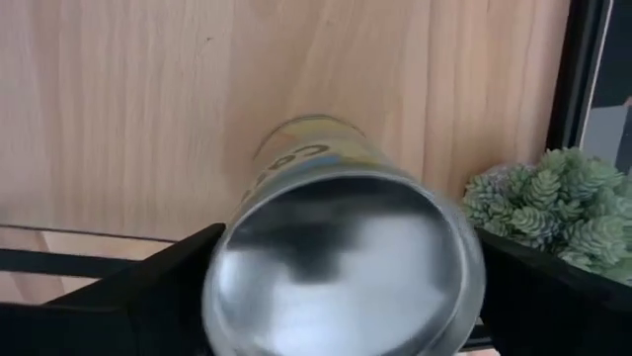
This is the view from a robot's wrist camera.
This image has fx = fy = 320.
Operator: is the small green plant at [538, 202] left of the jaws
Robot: No.
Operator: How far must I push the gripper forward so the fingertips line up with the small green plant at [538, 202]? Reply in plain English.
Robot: Looking down the gripper's axis, the fingertips are behind the small green plant at [538, 202] by 5.1 inches.
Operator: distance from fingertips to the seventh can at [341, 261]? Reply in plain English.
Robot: From the fingertips, the distance to the seventh can at [341, 261] comes to 0.9 inches.
